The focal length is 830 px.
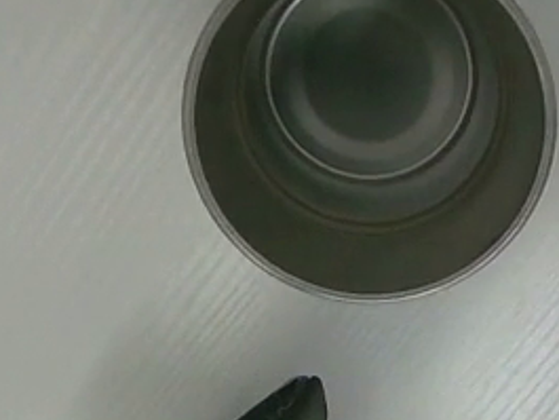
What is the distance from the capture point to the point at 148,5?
0.831ft

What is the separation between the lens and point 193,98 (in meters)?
0.175

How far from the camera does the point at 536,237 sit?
0.260m

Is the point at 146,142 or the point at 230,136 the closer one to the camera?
the point at 230,136

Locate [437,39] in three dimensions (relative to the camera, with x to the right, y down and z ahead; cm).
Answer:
(4.7, -5.1, 24.6)

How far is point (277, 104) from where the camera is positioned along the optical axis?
0.841ft

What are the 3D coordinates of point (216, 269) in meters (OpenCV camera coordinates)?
(-0.020, 0.019, 0.274)

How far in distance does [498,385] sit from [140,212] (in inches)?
5.21

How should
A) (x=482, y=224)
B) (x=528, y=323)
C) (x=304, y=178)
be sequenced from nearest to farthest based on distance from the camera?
(x=482, y=224)
(x=304, y=178)
(x=528, y=323)

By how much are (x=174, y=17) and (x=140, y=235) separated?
0.222ft

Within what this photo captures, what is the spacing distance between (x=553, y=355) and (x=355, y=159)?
9.7 cm

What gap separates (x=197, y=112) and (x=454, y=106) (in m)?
0.101

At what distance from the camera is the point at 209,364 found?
28.4 centimetres

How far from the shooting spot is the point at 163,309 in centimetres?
28.0

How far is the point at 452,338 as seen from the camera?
273 millimetres

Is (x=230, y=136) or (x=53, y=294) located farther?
(x=53, y=294)

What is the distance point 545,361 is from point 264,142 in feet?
0.403

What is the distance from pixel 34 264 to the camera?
0.280 metres

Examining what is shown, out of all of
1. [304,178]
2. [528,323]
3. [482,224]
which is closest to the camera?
[482,224]

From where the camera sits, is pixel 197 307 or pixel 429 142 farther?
pixel 197 307

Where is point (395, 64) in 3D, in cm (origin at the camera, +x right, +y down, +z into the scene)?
(3.5, -4.3, 25.0)

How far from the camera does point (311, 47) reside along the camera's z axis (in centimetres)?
25.1

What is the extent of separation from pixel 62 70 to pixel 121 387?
105mm
